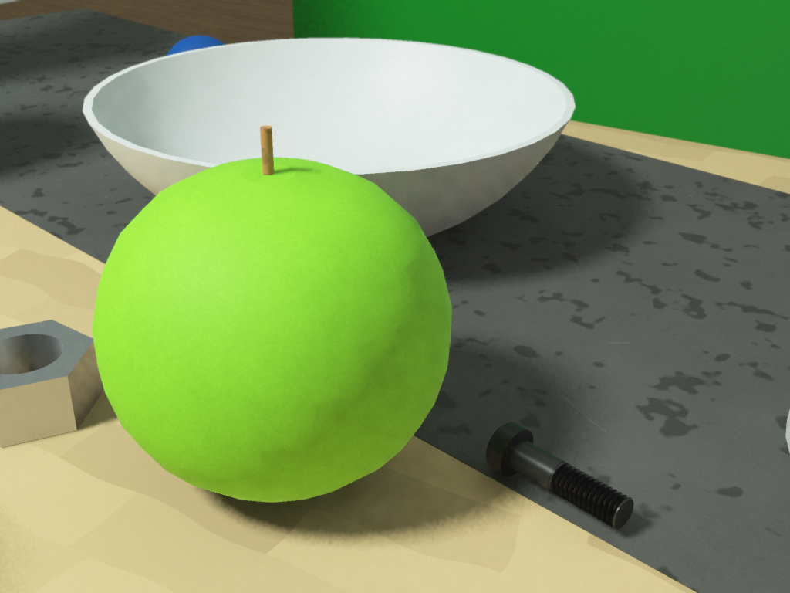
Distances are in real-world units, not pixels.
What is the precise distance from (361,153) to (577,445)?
8.52 inches

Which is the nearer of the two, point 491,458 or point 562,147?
point 491,458

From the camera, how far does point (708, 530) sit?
0.215m

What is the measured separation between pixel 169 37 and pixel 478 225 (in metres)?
0.373

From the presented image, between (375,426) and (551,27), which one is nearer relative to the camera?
(375,426)

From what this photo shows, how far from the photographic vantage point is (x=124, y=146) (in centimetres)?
30.0

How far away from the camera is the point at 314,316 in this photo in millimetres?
182

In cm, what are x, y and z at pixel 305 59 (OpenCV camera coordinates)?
(-4.1, -10.9, 43.5)

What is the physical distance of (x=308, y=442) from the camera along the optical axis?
0.615 ft

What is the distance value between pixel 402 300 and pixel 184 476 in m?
0.060

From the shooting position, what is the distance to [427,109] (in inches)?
16.72

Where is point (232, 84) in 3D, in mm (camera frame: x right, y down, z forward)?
(-72, -94, 422)

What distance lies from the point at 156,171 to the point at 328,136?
0.140m

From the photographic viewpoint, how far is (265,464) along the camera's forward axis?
7.47 inches

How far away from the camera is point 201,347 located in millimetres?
181

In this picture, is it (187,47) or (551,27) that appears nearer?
(187,47)

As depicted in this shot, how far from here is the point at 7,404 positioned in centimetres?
23.5
